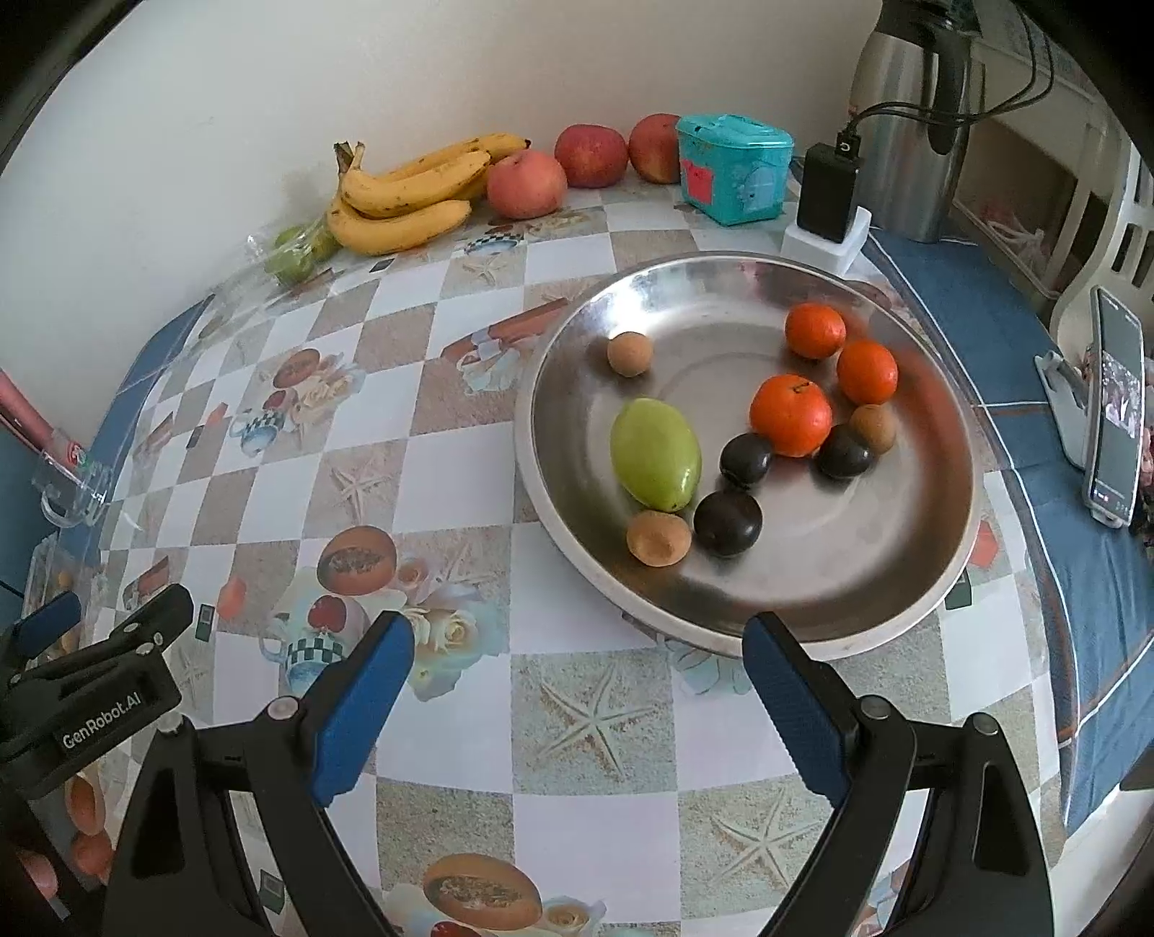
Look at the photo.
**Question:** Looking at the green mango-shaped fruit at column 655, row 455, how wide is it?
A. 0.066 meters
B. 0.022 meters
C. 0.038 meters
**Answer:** C

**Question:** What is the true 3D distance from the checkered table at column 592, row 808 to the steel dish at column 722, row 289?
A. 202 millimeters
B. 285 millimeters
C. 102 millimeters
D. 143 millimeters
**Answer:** B

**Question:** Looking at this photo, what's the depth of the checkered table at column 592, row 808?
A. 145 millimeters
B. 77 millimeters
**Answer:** A

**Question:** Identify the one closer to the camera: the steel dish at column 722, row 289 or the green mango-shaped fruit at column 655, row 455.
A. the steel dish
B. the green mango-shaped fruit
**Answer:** B

